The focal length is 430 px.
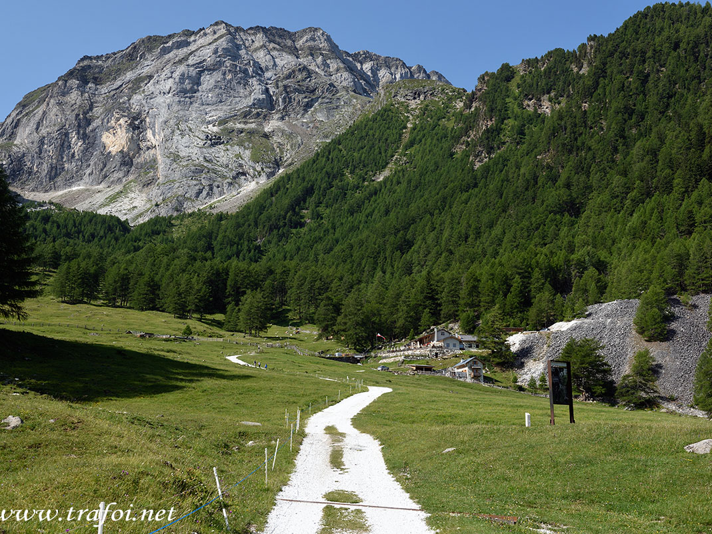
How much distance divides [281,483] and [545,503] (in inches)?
463

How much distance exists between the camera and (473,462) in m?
24.2

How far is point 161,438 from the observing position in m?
24.1

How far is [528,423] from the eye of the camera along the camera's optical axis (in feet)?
96.8

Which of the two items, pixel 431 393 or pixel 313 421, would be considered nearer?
pixel 313 421

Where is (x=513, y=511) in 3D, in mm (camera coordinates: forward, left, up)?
(16862, -6124, -9540)

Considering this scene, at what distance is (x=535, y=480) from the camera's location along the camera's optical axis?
20386 mm

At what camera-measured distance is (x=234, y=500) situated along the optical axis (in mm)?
16322

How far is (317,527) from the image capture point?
14893mm

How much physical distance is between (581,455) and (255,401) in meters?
36.8

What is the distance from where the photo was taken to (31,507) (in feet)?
36.4

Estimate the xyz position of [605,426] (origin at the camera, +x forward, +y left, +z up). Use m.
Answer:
(24.60, -14.05, -9.03)

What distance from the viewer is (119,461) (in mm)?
15238

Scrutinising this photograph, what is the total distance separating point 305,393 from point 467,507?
142 ft

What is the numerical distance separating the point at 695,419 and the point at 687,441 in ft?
179

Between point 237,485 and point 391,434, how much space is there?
19.6 m

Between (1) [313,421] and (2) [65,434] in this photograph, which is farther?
(1) [313,421]

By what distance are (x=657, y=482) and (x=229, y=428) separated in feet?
88.0

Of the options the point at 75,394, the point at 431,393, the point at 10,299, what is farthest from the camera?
the point at 431,393

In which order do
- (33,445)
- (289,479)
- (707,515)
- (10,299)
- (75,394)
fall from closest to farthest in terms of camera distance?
(707,515) → (33,445) → (289,479) → (75,394) → (10,299)

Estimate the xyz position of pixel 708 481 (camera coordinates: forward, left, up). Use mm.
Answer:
(16679, -13405, -8193)

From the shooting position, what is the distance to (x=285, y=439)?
31.5m

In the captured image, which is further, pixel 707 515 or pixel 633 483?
pixel 633 483
